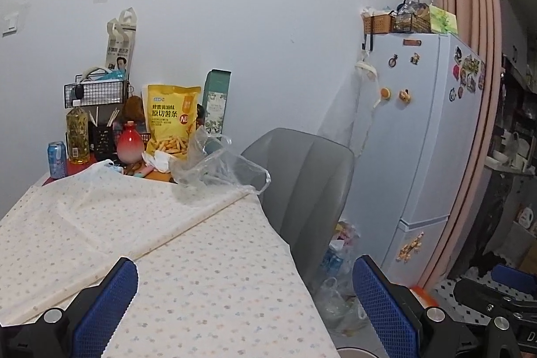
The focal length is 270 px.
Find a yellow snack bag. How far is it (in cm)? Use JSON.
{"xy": [171, 107], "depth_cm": 92.3}
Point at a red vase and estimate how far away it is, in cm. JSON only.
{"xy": [129, 147], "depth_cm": 88.7}
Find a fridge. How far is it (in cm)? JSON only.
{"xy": [410, 165], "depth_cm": 101.9}
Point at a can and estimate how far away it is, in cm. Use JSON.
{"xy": [56, 148], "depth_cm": 69.0}
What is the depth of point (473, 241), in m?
1.38
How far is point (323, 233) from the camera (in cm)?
81.6
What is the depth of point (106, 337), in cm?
7.7
